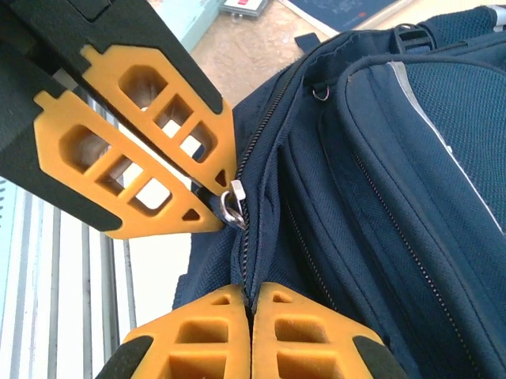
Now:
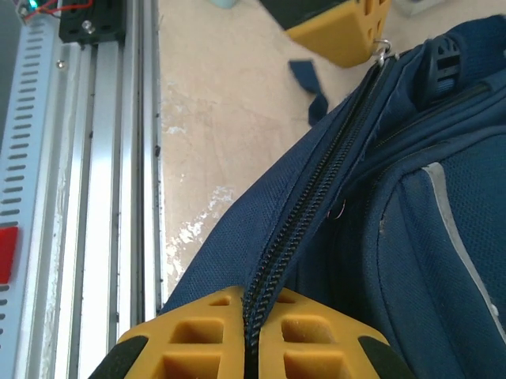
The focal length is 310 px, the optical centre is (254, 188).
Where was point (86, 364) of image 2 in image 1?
out of view
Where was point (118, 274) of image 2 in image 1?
[90, 342]
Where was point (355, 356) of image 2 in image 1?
on the gripper
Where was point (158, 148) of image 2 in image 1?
hidden
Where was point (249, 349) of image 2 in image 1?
on the gripper
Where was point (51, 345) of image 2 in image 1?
out of view
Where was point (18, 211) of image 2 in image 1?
out of view
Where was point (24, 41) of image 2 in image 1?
out of view
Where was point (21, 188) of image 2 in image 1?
out of view
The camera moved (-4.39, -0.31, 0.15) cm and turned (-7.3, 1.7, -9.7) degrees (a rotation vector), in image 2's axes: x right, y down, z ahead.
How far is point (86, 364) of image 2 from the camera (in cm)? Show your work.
Match in image 1: out of view, so can't triangulate
Depth ≈ 23.4 cm
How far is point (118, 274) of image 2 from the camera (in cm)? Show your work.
Match in image 1: (90, 342)
Lens distortion: small
With the camera's turn undone = (90, 342) rotated by (7.3, -1.7, 9.7) degrees = (66, 269)
Parallax in x = 66 − 118 = -52 px
Pixels from centre = 66 − 254 = -188 px
Depth = (focal length × move right − pixels from centre × move ahead) ÷ parallax = (310 × (-4.39) − (-188) × 0.15) ÷ (-52) = (-1360.9 − (-28.2)) ÷ (-52) = -1332.7 ÷ (-52) = 25.6 cm
